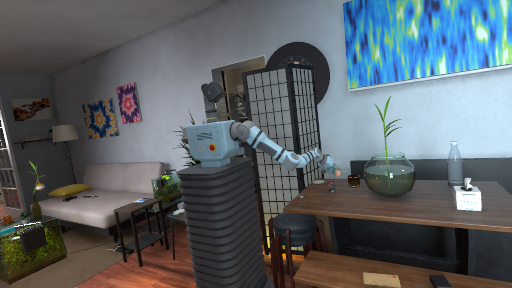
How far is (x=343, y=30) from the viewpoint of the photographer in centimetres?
229.6

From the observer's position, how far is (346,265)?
1.39 meters

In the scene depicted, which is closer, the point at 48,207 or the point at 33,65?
the point at 48,207

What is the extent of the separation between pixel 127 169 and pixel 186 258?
6.448ft

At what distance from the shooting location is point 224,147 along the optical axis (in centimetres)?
138.1

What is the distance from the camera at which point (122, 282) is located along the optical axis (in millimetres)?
2257

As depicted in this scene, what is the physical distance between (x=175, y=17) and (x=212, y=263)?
9.461 ft

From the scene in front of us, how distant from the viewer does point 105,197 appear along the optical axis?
3.60 m

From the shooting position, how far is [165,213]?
3737mm

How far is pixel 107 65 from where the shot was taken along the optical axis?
4068 millimetres

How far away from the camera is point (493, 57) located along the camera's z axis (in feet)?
5.72

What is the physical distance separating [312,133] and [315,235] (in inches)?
37.87

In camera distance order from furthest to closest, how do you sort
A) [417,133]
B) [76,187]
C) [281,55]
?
[76,187] > [281,55] > [417,133]

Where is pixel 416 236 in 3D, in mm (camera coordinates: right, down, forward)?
(1184, 683, 1902)

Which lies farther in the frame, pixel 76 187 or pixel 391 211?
pixel 76 187

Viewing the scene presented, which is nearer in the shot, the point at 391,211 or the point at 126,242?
the point at 391,211

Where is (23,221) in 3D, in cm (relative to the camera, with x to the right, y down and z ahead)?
(-240.4, 80.1, 266.6)

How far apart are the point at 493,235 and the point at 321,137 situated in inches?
55.63

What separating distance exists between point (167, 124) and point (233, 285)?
269.7 cm

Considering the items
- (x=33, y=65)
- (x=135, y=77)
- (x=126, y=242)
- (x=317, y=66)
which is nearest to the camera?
(x=317, y=66)

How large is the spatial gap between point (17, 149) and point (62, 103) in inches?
42.54

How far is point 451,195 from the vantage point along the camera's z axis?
1.39 metres

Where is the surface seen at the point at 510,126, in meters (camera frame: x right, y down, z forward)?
(1.826, -0.126, 1.850)
